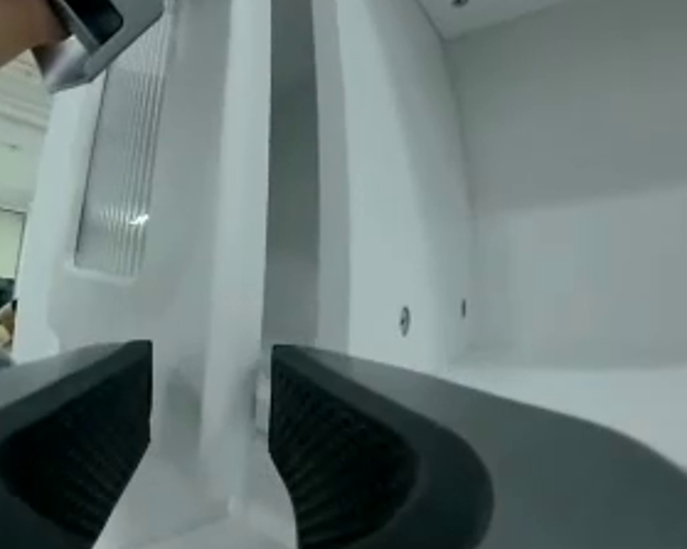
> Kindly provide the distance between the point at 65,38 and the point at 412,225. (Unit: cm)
About 20.6 cm.
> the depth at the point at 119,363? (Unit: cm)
About 9.3 cm.
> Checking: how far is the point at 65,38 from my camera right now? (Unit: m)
About 0.115 m.
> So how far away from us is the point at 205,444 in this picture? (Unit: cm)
About 11.3 cm.
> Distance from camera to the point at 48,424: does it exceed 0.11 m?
No.
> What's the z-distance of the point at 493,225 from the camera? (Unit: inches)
About 13.5 in.
